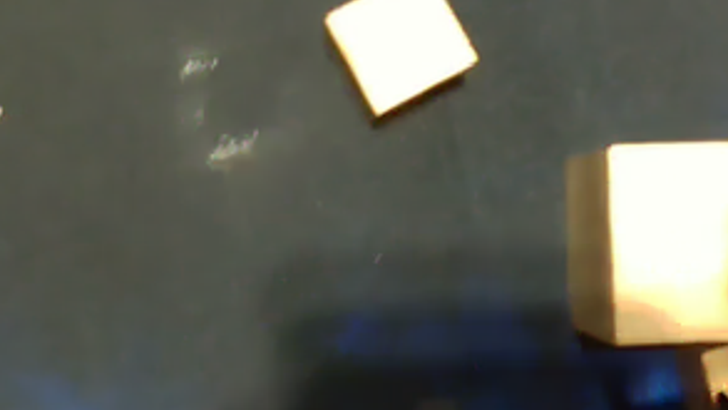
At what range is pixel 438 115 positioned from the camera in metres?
0.324

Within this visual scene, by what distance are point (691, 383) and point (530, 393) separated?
0.046 m

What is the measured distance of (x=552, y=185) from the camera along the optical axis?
327mm

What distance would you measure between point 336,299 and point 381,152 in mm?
44

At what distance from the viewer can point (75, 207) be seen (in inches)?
12.51

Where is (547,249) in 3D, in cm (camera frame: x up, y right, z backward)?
(-1.3, 5.4, -32.6)

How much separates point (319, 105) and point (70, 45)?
7.2cm

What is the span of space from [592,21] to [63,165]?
15.8 centimetres

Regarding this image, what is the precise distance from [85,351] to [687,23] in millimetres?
198

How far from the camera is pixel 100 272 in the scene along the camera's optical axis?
0.318 meters

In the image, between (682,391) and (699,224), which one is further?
(682,391)

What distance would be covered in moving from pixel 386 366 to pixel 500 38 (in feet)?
0.331

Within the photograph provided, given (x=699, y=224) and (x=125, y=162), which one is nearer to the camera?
(x=699, y=224)

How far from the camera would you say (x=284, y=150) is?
1.055 ft

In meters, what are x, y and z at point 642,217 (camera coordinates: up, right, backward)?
(-0.003, 0.070, -0.280)

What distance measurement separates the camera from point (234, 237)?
1.052 ft

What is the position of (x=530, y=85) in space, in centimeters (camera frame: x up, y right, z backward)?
(3.5, 4.9, -32.6)

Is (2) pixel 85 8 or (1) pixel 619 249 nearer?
(1) pixel 619 249

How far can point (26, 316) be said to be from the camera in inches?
12.49

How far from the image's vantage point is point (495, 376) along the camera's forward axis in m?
0.326

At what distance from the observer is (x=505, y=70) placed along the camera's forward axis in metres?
0.326
